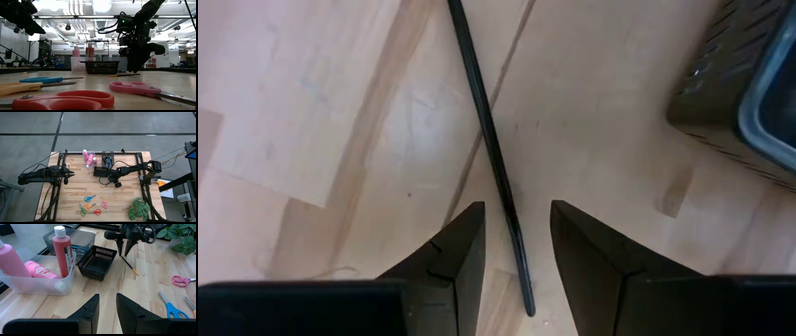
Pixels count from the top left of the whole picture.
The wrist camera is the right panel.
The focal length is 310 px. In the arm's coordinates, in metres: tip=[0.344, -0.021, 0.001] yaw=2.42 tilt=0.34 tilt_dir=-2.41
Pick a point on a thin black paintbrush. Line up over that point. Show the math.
Thin black paintbrush: at (490, 140)
Where the gripper would land: (518, 210)
Gap right in the picture ~ -0.012 m
Gap up in the picture ~ 0.028 m
Picture right, in the arm's axes = (cos(yaw), sin(yaw)) = (cos(2.42), sin(2.42)) = (-0.751, 0.661)
Picture up, in the arm's axes = (-sin(yaw), cos(yaw)) = (-0.661, -0.751)
Move = gap right * picture right + gap up * picture up = -0.012 * (-0.751, 0.661) + 0.028 * (-0.661, -0.751) = (-0.009, -0.029) m
Goal = tip + move = (0.344, -0.021) + (-0.009, -0.029) = (0.335, -0.050) m
Length of the move = sqrt((-0.009)**2 + (-0.029)**2) = 0.030 m
Already lined up (within 0.02 m)? 0.030 >= 0.02, so no
